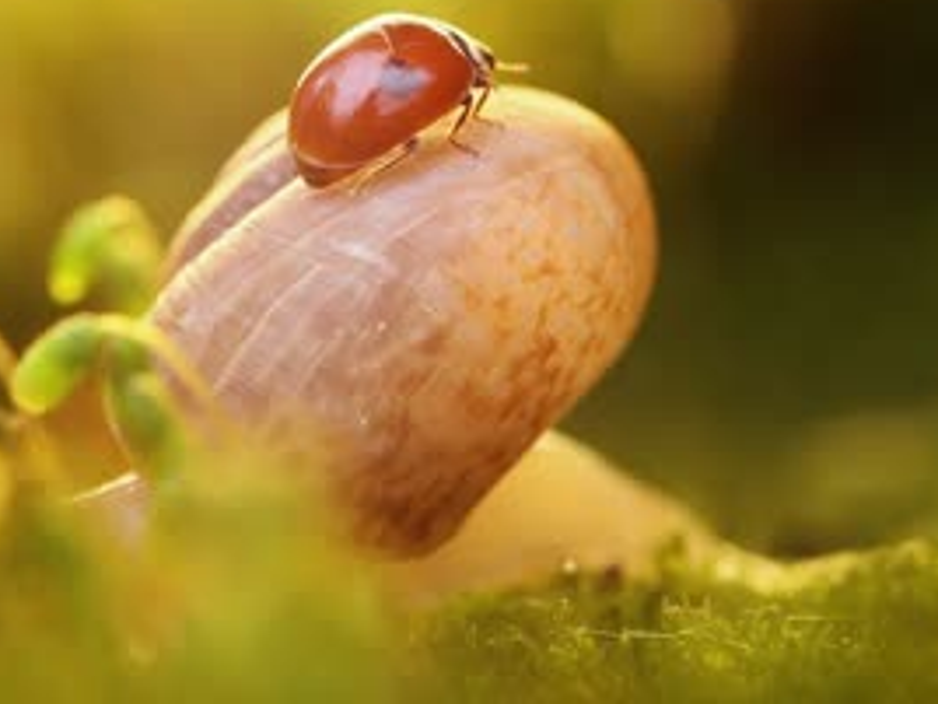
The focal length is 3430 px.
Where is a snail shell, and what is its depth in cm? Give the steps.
Location: (418, 306)
Endpoints: (211, 387), (649, 211)
Span in pixels = sqrt((649 - 211)^2 + (387 - 211)^2) = 472 px
Real span ≈ 1.3 cm
Depth = focal length * real span / span in pixels = 3430 * 1.3 / 472 = 9.4 cm
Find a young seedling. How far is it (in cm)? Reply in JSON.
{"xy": [120, 383], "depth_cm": 8.5}
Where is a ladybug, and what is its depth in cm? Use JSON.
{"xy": [383, 96], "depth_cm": 9.7}
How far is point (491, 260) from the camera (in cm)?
9.6
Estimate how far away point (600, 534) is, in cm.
11.2
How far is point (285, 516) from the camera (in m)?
0.077
